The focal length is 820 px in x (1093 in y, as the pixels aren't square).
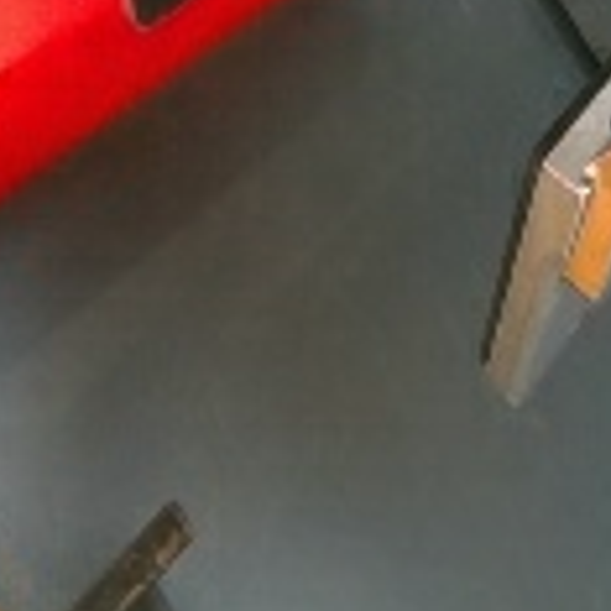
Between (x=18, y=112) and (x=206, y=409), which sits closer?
(x=18, y=112)

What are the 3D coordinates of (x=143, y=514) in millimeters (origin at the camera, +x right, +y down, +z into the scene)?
(-44, 43, 221)

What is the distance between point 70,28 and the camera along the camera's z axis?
0.196 meters

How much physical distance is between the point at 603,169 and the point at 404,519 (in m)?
0.155

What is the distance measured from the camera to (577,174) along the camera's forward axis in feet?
0.329

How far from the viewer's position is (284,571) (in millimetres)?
228

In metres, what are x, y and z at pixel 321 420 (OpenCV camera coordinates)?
(0.005, 0.025, 0.242)

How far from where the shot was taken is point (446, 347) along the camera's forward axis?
259 mm

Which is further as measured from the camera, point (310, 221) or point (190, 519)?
point (310, 221)

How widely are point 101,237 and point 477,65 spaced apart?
0.465 ft

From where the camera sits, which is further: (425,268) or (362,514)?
(425,268)

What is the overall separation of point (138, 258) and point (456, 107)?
4.69 inches

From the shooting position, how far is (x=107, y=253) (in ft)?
0.774

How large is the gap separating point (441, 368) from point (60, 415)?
0.379ft

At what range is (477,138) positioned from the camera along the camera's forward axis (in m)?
0.283

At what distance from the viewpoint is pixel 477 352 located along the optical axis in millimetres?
262

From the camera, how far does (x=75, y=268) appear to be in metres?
0.232

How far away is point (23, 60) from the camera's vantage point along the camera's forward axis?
0.627 ft

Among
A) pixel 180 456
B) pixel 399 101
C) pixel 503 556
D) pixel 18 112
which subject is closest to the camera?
pixel 18 112

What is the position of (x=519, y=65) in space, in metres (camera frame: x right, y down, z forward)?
(0.078, -0.066, 0.297)

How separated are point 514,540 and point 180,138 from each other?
0.453 feet

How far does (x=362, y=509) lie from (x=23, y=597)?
9.5cm

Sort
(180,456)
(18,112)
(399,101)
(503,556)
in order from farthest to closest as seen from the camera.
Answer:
(399,101), (503,556), (180,456), (18,112)
